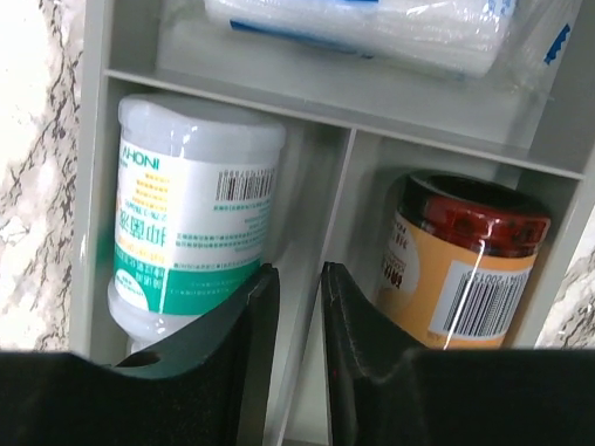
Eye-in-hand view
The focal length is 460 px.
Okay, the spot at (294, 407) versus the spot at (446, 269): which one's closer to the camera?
the spot at (446, 269)

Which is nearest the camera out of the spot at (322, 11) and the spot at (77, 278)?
the spot at (322, 11)

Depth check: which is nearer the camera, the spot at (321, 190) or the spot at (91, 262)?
the spot at (91, 262)

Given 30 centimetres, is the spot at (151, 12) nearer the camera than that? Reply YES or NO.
YES

